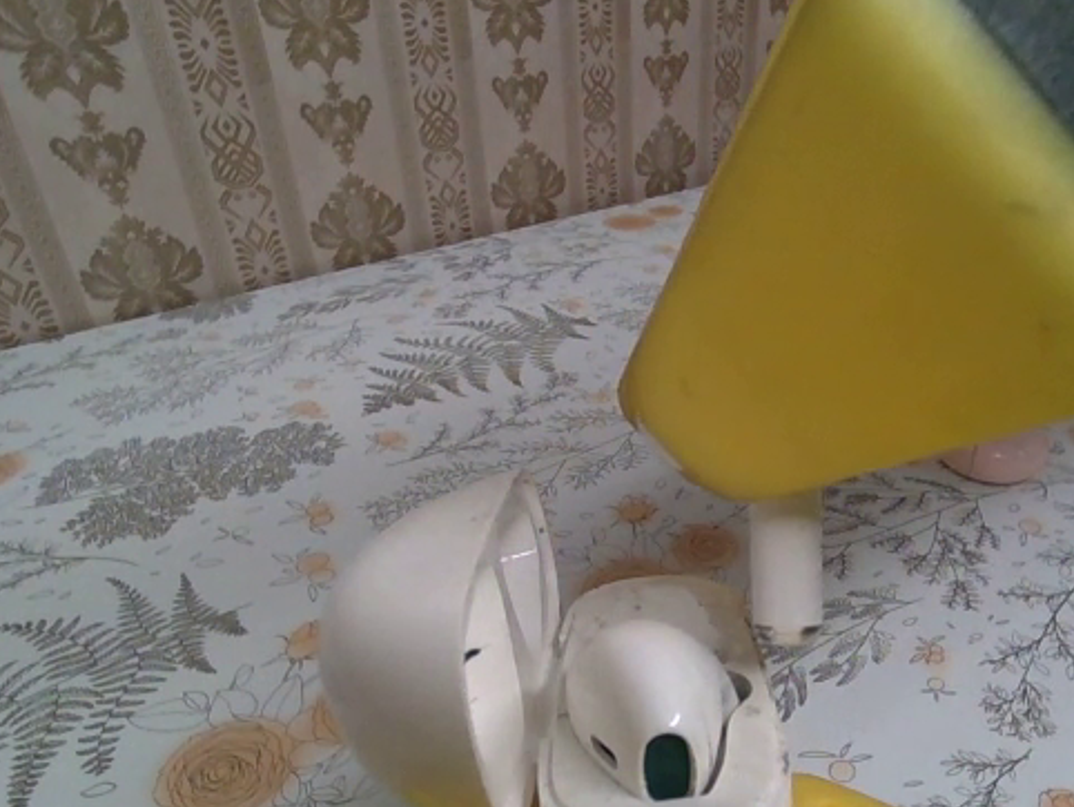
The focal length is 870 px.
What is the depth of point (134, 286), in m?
0.535
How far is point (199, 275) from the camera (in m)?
0.555
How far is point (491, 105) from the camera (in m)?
0.632
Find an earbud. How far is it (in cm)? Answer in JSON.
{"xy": [649, 694], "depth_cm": 6.4}
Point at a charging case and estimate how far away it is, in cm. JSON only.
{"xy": [446, 636], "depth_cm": 6.0}
